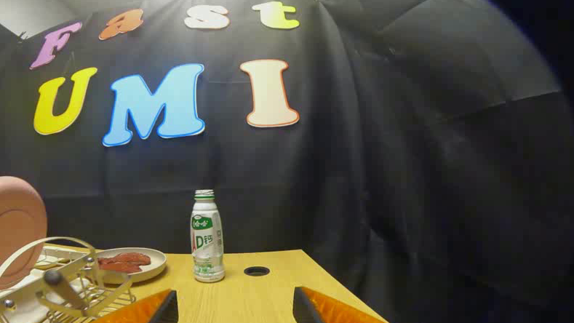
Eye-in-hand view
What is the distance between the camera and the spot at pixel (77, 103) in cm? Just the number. 59.7
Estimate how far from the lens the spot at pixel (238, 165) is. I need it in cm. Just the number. 69.1
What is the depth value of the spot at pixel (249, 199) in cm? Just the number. 68.0
